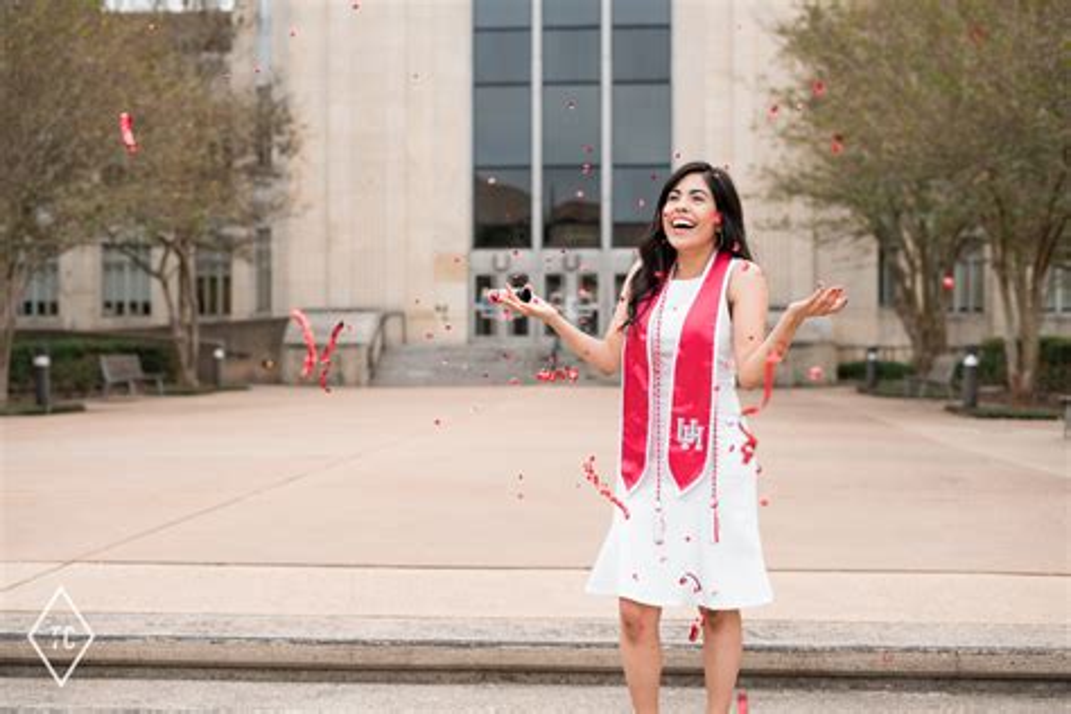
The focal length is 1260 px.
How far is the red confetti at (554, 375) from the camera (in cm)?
463.5
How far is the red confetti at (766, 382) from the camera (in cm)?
371.1
